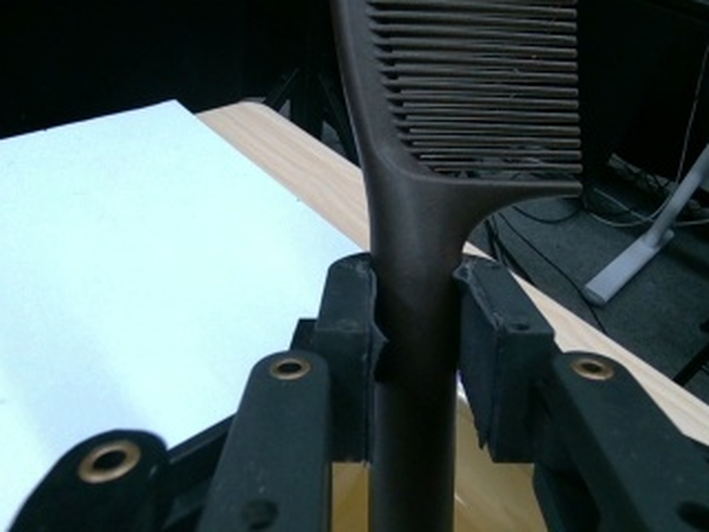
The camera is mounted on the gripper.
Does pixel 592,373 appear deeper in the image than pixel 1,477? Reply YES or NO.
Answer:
NO
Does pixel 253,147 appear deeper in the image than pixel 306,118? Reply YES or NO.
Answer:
NO
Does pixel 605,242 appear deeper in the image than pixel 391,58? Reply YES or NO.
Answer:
YES
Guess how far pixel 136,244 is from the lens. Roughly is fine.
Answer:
337 millimetres
